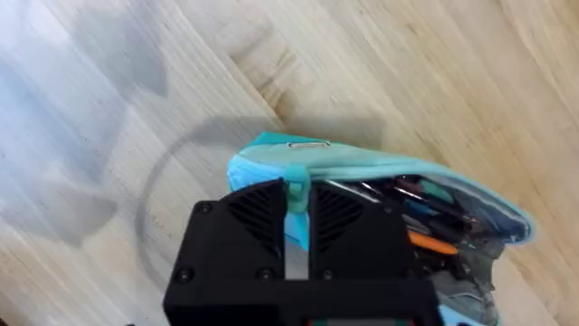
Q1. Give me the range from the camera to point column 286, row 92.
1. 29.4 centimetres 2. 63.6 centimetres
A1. 1.

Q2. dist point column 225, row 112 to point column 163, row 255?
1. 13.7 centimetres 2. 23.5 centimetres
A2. 1.

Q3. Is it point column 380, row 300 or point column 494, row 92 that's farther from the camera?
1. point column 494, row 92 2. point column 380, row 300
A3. 1.

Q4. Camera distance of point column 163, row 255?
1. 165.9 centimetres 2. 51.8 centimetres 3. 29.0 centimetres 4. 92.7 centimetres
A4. 3.

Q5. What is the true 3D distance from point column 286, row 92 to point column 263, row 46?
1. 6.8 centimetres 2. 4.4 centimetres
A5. 2.

